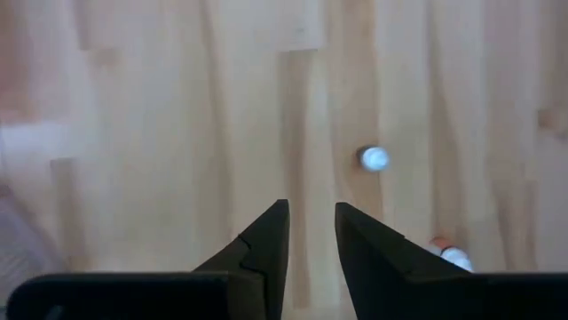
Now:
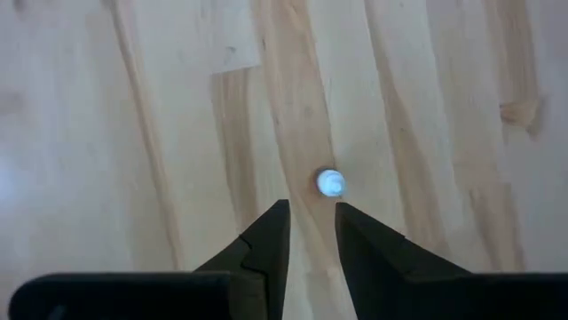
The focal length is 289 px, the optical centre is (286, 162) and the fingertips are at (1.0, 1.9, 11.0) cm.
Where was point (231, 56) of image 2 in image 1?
[299, 36]
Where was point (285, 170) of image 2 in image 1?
[333, 145]
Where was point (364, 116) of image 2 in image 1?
[410, 106]
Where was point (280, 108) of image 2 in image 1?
[336, 90]
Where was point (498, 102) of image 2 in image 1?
[536, 107]
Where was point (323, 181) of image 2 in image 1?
[368, 157]
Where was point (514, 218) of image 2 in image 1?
[532, 214]
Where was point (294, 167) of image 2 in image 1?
[341, 144]
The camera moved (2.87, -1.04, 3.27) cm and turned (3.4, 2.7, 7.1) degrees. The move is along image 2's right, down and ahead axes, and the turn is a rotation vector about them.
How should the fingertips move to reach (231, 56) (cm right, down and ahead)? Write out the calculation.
Same point in image 1: (299, 36)
Lens distortion: small
Without the rotation = (299, 36) rotated by (-3.4, -2.7, -7.1) degrees = (271, 56)
Parallax in x = 271 - 231 = 40 px
Pixels from centre = 271 - 286 = -15 px
Depth = (focal length × move right - pixels from centre × move ahead) / parallax = (289 × 2.87 - (-15) × 3.27) / 40 = (829.43 - (-49.05)) / 40 = 878.48 / 40 = 22.0 cm
Right of the camera = (x - centre x) × depth / focal length = (231 - 286) × 22.0 / 289 = -4.2 cm
Down from the camera = (y - centre y) × depth / focal length = (56 - 162) × 22.0 / 289 = -8.1 cm
From the fingertips = (right, down, depth) - fingertips = (-4.2, -8.1, 22.0) - (1.0, 1.9, 11.0) = (-5.2, -10.0, 11.0) cm
Is that point where the fingertips would close? no
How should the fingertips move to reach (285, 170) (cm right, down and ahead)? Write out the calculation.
Same point in image 1: (333, 145)
Lens distortion: small
Without the rotation = (333, 145) rotated by (-3.4, -2.7, -7.1) degrees = (318, 157)
Parallax in x = 318 - 285 = 33 px
Pixels from centre = 318 - 286 = 32 px
Depth = (focal length × move right - pixels from centre × move ahead) / parallax = (289 × 2.87 - 32 × 3.27) / 33 = (829.43 - 104.64) / 33 = 724.79 / 33 = 22.0 cm
Right of the camera = (x - centre x) × depth / focal length = (285 - 286) × 22.0 / 289 = -0.1 cm
Down from the camera = (y - centre y) × depth / focal length = (170 - 162) × 22.0 / 289 = 0.6 cm
From the fingertips = (right, down, depth) - fingertips = (-0.1, 0.6, 22.0) - (1.0, 1.9, 11.0) = (-1.1, -1.3, 11.0) cm
Is that point where the fingertips would close? no
